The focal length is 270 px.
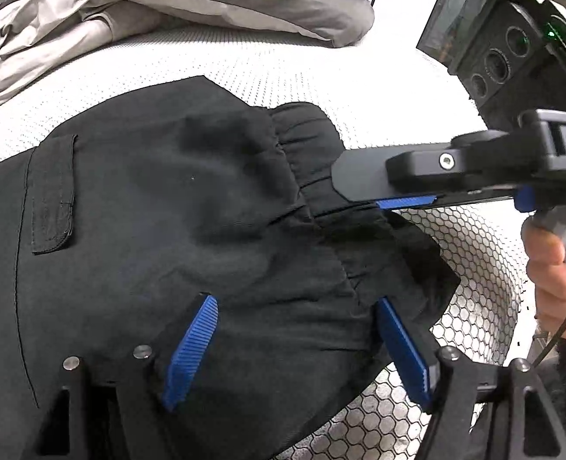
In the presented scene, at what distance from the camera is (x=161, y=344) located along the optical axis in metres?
0.076

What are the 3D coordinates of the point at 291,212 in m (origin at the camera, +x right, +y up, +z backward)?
(0.005, 0.009, -0.148)

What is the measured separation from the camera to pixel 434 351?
0.071 metres

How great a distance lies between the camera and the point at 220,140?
0.169m

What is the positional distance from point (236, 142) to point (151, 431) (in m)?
0.160

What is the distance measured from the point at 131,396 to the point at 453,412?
0.082m

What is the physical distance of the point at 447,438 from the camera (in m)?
0.038

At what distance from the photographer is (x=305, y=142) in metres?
0.174

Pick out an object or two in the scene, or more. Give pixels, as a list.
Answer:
- honeycomb-patterned mattress (391, 455)
- gathered waistband (339, 233)
- black pants (182, 233)

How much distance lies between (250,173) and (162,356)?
0.117m

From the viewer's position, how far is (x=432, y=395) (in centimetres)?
5.9

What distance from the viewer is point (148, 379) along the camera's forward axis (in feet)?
0.201

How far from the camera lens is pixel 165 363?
68mm

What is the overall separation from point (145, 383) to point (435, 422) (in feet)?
0.249

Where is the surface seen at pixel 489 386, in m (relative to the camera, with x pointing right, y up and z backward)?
(0.063, -0.048, -0.055)
